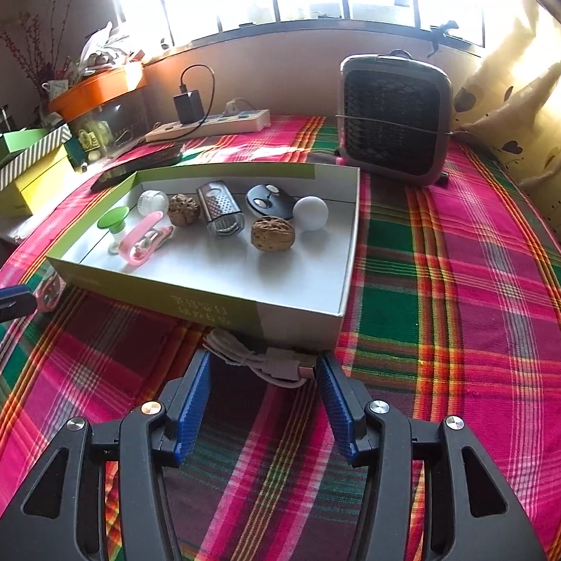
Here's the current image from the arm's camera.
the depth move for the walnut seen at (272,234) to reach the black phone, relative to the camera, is farther
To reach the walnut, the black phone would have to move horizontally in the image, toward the right.
